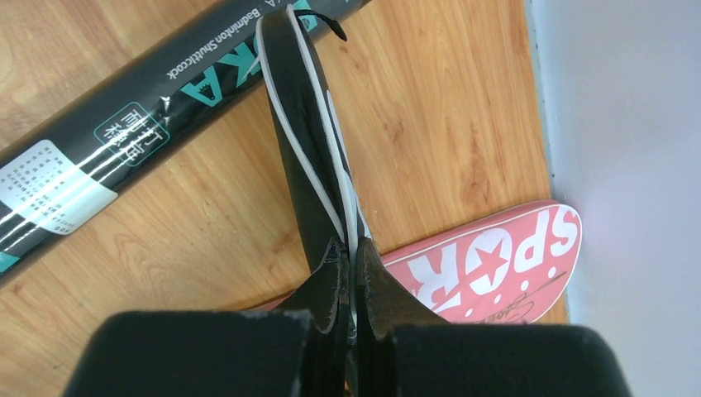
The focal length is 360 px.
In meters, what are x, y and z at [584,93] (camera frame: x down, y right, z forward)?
(-0.151, 0.318, 0.494)

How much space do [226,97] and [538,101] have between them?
0.460 meters

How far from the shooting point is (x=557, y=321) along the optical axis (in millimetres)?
769

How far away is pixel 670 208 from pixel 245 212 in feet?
1.840

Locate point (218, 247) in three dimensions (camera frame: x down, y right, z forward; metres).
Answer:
(0.045, -0.138, 0.355)

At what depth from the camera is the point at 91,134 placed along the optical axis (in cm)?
22.7

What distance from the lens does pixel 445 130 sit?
457 mm

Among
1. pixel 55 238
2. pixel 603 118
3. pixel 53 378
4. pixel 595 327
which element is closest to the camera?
pixel 55 238

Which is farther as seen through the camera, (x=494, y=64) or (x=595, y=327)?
(x=595, y=327)

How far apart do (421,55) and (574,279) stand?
59.7cm

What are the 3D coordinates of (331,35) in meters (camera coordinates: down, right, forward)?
(-0.164, -0.025, 0.349)

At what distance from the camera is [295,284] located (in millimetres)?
411

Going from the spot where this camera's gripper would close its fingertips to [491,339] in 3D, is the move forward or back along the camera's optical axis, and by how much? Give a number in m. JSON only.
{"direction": "back", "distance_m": 0.117}

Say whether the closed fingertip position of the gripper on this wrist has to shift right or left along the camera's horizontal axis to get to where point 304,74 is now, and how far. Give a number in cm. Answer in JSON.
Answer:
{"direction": "left", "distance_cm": 1.9}

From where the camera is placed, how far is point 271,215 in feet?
1.223

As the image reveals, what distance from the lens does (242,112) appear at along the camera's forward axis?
33.0 cm

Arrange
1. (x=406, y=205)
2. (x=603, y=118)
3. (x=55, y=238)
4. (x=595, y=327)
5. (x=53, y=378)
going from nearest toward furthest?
(x=55, y=238) < (x=53, y=378) < (x=406, y=205) < (x=603, y=118) < (x=595, y=327)

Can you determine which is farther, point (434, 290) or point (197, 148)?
point (434, 290)

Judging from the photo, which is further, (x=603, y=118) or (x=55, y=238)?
(x=603, y=118)

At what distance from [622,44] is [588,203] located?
266mm

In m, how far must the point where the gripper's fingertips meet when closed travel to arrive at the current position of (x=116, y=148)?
0.188

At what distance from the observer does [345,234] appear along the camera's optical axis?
0.436 feet

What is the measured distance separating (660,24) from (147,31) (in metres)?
0.507

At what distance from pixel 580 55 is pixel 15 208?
0.599 metres

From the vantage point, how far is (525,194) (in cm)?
58.0

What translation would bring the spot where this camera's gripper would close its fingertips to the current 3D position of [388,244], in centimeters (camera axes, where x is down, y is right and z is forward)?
(3.7, 4.3, 31.4)

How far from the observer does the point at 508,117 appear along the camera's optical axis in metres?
0.508
